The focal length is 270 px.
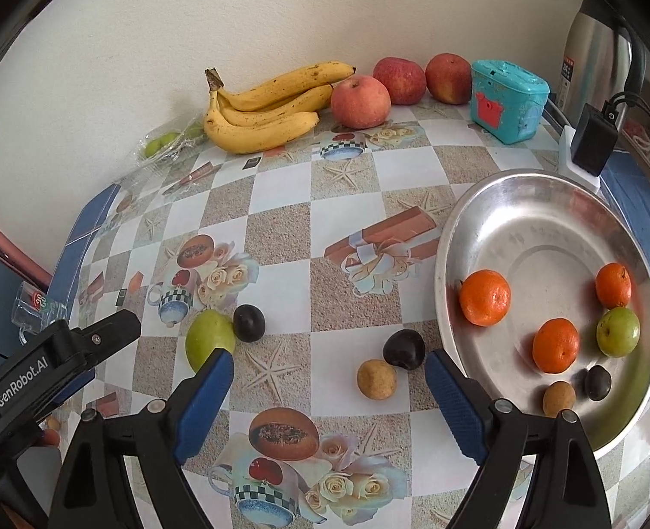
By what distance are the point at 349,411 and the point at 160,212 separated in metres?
0.338

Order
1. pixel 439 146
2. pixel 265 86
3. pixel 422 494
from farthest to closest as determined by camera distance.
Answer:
pixel 265 86 > pixel 439 146 > pixel 422 494

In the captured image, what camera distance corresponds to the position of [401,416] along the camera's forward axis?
0.143 m

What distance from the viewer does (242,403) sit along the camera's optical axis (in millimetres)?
171

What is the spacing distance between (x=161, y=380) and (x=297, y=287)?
6.28 inches

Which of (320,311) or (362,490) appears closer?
(362,490)

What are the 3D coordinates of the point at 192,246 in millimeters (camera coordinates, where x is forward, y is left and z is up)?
(263, 145, 21)

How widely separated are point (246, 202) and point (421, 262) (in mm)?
186

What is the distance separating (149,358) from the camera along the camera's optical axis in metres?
0.210

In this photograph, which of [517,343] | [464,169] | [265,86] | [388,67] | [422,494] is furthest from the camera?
[265,86]

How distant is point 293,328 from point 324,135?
0.238m

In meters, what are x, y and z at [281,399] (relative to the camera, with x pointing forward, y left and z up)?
(0.167, 0.031, -0.094)

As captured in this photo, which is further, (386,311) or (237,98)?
(237,98)

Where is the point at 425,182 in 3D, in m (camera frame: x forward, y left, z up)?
(0.225, -0.093, 0.077)

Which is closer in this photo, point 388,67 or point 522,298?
point 522,298

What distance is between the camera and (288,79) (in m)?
0.288

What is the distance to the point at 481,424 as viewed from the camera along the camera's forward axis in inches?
2.23

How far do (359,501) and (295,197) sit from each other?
26.1cm

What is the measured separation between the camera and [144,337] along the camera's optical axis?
8.86 inches

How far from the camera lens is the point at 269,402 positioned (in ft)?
0.549

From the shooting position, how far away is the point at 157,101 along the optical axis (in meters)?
0.351

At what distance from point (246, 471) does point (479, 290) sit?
0.664ft

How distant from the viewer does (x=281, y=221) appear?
0.242 metres
